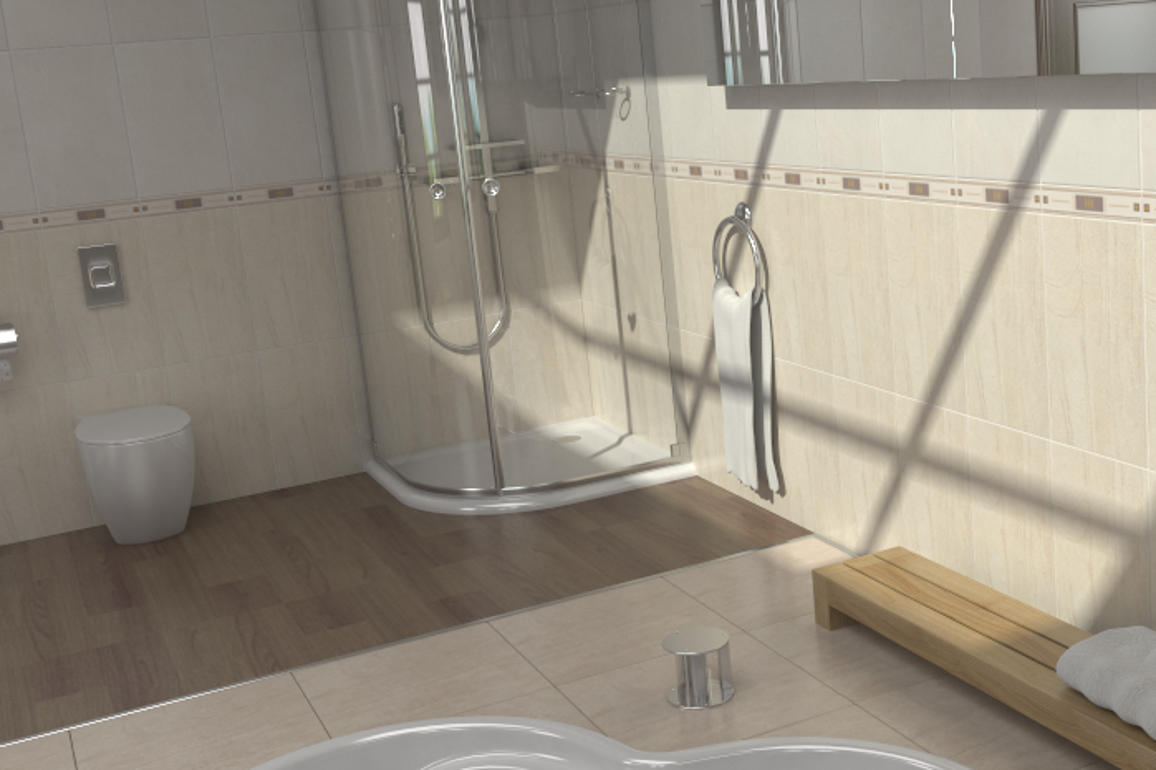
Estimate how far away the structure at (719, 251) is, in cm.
436.4
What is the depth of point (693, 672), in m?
3.197
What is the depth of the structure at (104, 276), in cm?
482.9
